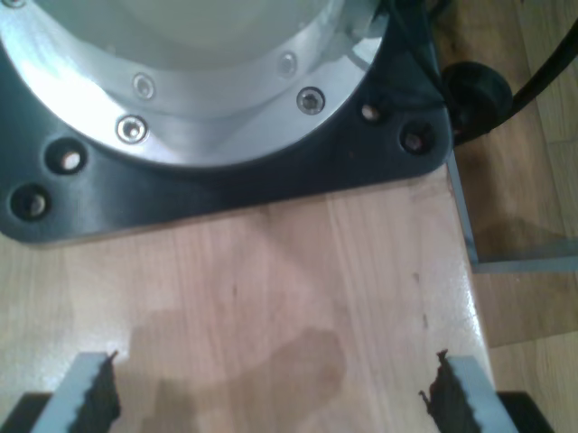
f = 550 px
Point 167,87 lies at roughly 11.2 centimetres from the camera.
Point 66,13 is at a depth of 8.6 centimetres.
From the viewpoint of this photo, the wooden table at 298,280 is 17.5 centimetres away.
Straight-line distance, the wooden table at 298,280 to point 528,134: 78.9 centimetres.
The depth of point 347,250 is 17.6 centimetres.
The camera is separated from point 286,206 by 17.6 centimetres.
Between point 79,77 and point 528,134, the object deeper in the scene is point 528,134.
